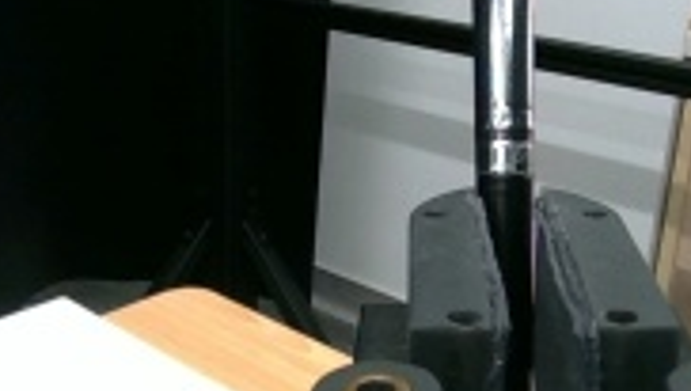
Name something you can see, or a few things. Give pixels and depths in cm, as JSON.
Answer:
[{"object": "black makeup brush", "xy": [503, 43], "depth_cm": 9.3}]

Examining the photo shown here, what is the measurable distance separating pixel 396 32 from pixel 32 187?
0.62 m

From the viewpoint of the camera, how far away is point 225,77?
1403mm

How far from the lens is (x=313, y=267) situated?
1770 mm

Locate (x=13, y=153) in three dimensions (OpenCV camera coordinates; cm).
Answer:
(-49.5, -6.2, 130.9)

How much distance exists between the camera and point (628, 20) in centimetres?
124.5

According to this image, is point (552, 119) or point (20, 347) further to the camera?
point (552, 119)

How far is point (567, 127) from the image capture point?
1386 millimetres

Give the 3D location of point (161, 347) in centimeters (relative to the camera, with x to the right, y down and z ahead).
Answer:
(-11.1, 9.4, 52.2)

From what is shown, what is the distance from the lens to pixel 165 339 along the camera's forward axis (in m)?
0.53

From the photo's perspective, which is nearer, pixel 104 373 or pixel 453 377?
pixel 453 377

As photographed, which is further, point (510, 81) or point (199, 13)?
point (199, 13)

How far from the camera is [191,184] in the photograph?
151.7 cm

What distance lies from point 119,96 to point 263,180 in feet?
0.99

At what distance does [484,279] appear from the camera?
0.08 meters

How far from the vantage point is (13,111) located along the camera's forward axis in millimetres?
1294

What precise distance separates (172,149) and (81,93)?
0.678ft

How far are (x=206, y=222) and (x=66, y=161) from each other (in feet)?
0.86
